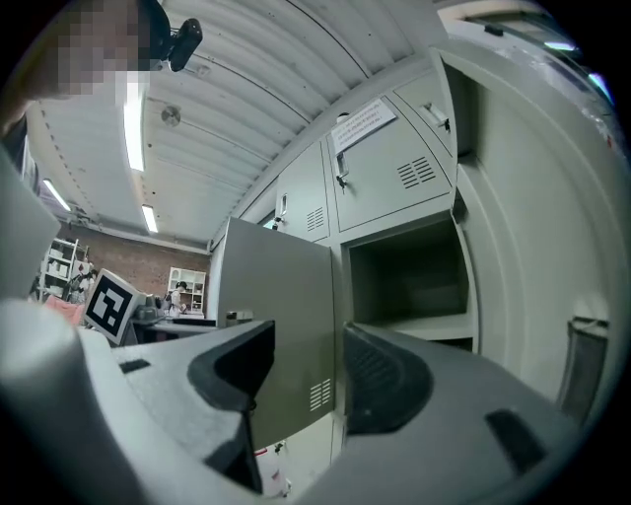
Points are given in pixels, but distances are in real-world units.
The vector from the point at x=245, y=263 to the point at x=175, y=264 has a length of four hundred seventy-one centimetres.
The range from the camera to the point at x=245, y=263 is twenty-two centimetres.
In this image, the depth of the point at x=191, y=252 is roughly three hundred sixty-nine centimetres.
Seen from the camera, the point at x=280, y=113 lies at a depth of one hundred seventeen centimetres.
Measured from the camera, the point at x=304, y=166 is fifty-six centimetres away.
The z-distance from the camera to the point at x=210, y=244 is three hundred ninety centimetres.
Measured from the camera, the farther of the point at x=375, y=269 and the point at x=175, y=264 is the point at x=175, y=264.
